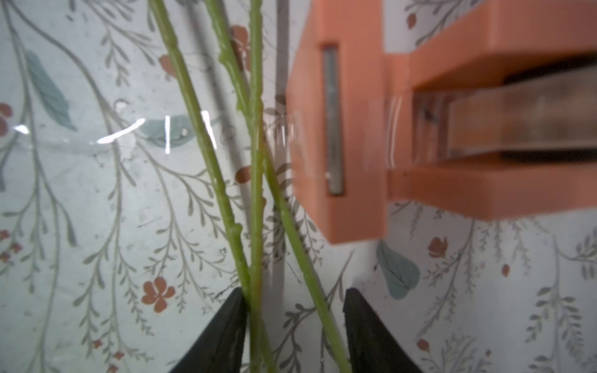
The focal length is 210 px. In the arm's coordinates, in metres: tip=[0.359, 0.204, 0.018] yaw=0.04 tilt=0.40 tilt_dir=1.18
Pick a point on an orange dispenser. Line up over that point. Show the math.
Orange dispenser: pixel (359, 84)
Where the gripper would land: (295, 292)
Error right in the picture: about 0.002 m
Error up in the picture: about 0.073 m
Picture right, in the arm's axes = (cos(yaw), sin(yaw)) = (cos(0.04), sin(0.04)) = (0.999, 0.040)
Picture up, in the arm's axes = (-sin(yaw), cos(yaw)) = (-0.040, 0.999)
Move = error right * picture right + error up * picture up = 0.002 * (0.999, 0.040) + 0.073 * (-0.040, 0.999) = (-0.001, 0.073) m
Target = tip + move = (0.359, 0.204) + (-0.001, 0.073) = (0.358, 0.277) m
Distance to move = sqrt((-0.001)^2 + 0.073^2) = 0.073 m
Lined up before moving (within 0.02 m)? 0.073 >= 0.02, so no
